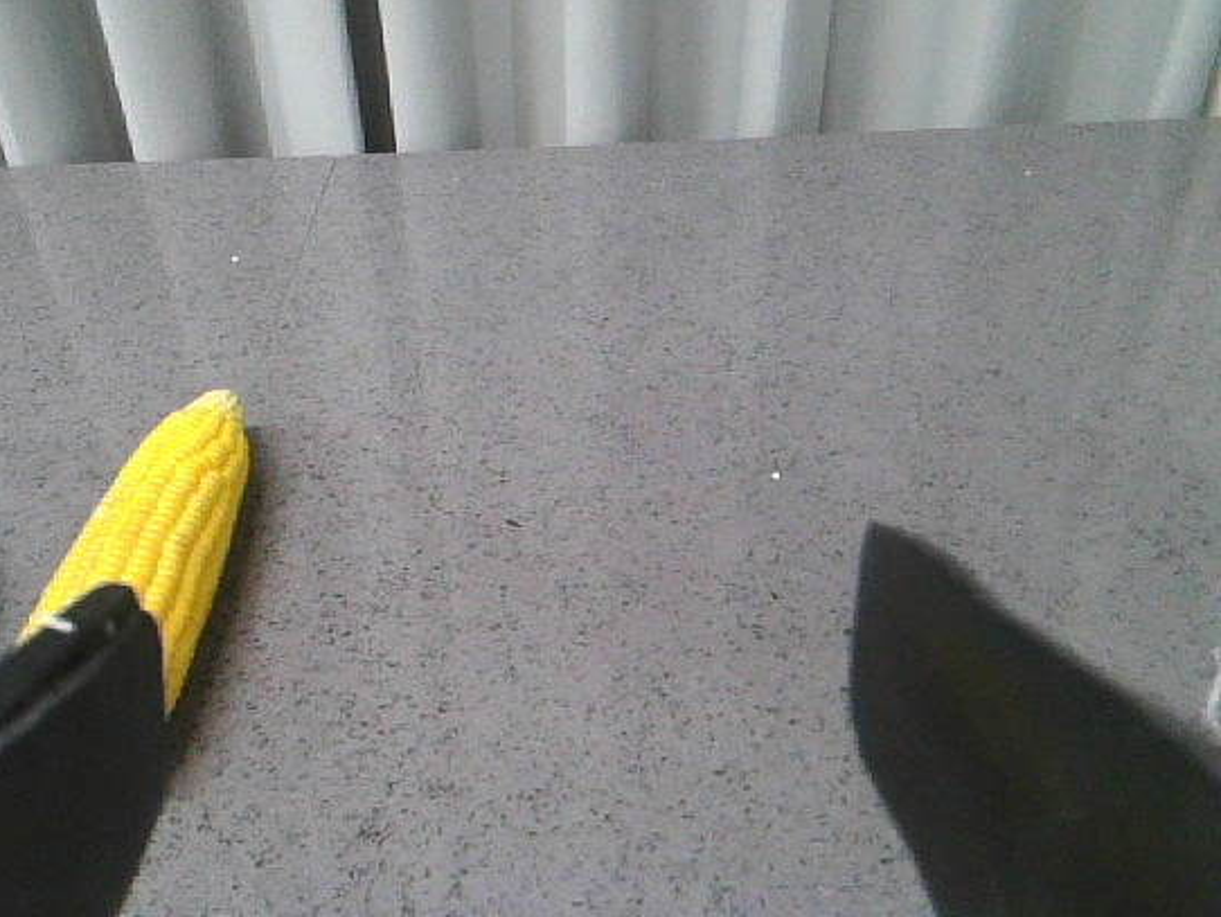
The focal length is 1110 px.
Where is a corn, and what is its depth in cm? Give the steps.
Position in the image: (156, 535)
Edges: (101, 501), (222, 561)
Apparent span = √((222 - 101)² + (561 - 501)²) = 135 px
Actual span ≈ 4.7 cm
Distance = focal length × actual span / apparent span = 1110 × 4.7 / 135 = 38.6 cm
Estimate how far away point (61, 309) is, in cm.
58.7
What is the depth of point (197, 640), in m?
0.366
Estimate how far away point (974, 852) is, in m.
0.092
